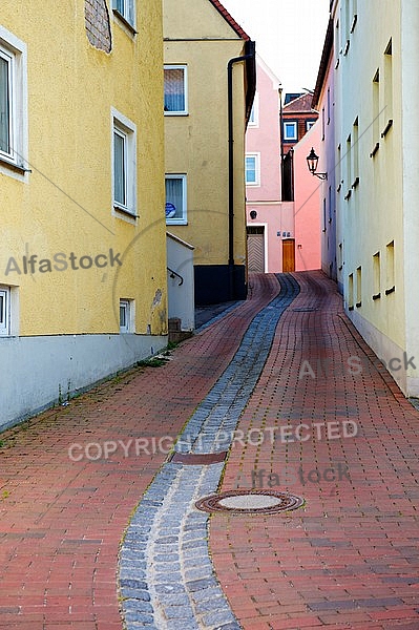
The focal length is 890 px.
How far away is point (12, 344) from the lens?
9852mm

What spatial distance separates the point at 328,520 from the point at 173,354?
10.1 meters

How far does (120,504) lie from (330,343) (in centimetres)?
1042

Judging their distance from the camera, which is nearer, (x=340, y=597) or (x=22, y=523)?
(x=340, y=597)

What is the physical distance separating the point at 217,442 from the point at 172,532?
10.5ft

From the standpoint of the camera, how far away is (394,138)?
12812 millimetres

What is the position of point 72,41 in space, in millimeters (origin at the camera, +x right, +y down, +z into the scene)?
(-1852, -3711, 12039)

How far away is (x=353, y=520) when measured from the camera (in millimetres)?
6441

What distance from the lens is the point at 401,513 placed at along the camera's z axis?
6570mm

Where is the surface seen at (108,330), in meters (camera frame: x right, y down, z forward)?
(-1.54, 0.23, 13.57)

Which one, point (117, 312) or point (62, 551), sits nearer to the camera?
point (62, 551)

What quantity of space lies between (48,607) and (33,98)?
734 cm

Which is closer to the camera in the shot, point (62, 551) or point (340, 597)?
point (340, 597)

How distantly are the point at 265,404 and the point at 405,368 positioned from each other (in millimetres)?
2065

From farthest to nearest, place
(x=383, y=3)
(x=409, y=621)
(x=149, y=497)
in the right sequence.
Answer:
(x=383, y=3)
(x=149, y=497)
(x=409, y=621)

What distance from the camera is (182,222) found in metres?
25.6

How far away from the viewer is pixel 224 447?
926 cm

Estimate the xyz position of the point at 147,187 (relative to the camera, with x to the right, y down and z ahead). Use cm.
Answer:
(-111, -230, 1597)

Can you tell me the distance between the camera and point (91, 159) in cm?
1287

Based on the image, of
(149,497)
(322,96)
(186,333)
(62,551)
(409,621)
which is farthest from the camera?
(322,96)

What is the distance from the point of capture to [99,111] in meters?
13.2

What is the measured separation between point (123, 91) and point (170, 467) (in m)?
8.00

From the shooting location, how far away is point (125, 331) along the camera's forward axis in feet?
48.4
